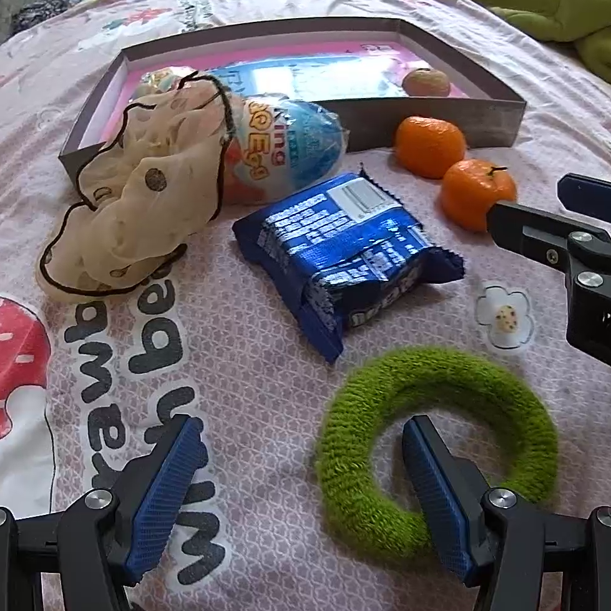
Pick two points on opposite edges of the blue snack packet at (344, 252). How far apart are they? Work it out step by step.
True size ≈ 5.8 cm
Opposite edges: (280, 295), (408, 211)
Apparent size = √((408 − 280)² + (295 − 211)²) = 153 px
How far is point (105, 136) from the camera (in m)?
0.23
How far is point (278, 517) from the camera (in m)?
0.11
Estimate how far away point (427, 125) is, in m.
0.18
